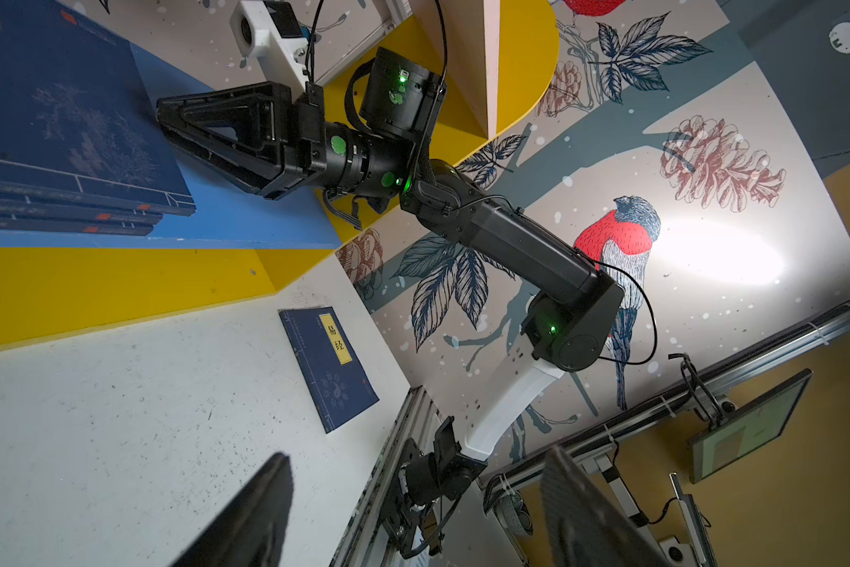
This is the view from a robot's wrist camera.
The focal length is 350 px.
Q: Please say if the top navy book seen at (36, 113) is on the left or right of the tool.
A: Left
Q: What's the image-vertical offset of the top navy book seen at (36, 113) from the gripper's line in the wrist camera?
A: 0.073 meters up
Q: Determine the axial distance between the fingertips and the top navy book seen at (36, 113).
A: 0.125 meters
